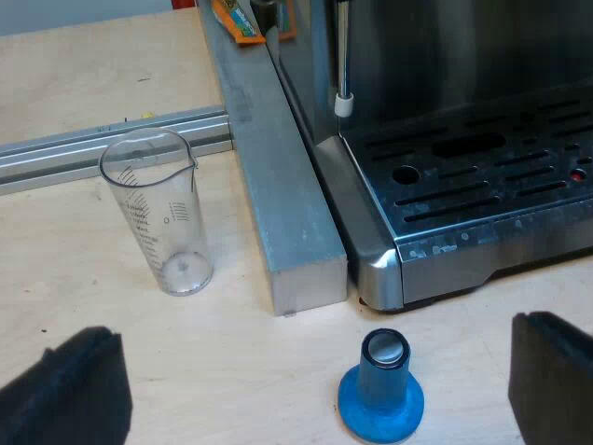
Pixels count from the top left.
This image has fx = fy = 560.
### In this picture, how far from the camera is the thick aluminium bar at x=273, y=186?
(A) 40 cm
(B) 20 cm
A

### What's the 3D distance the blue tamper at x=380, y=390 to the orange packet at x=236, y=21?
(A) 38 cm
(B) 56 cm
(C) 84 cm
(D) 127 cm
A

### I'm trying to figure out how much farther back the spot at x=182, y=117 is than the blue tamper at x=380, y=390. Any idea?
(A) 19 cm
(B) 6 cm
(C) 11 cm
A

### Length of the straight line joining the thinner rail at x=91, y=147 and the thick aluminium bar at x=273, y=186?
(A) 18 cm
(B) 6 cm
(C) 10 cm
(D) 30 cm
A

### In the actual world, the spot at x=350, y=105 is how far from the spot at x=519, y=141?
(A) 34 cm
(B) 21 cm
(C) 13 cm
C

